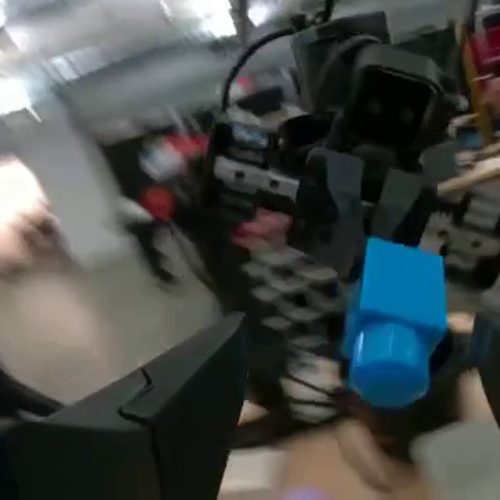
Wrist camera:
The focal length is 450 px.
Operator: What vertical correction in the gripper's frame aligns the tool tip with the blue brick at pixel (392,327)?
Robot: Down: 1.0 in.
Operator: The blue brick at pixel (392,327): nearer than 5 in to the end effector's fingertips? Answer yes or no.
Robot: Yes.
